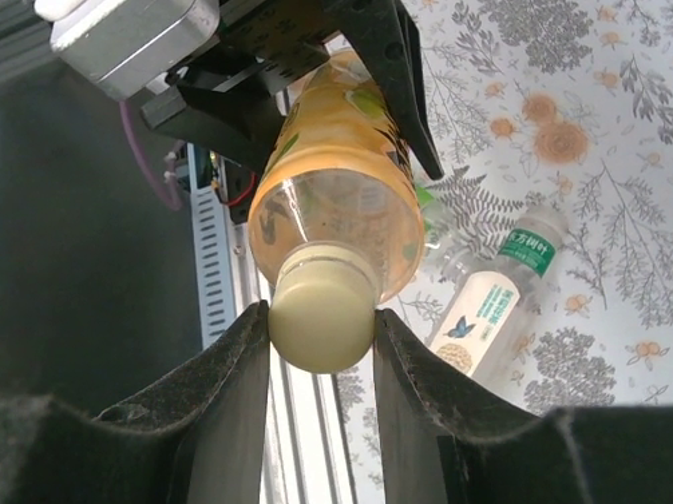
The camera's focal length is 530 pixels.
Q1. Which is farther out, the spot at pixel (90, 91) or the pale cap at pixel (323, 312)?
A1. the spot at pixel (90, 91)

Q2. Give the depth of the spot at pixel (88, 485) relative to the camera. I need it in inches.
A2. 1.6 in

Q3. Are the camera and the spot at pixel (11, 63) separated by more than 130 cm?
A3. nope

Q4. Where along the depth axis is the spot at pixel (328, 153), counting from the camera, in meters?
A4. 0.172 m

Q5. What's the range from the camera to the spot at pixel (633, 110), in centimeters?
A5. 48.3 cm

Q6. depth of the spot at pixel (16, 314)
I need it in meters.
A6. 0.633 m

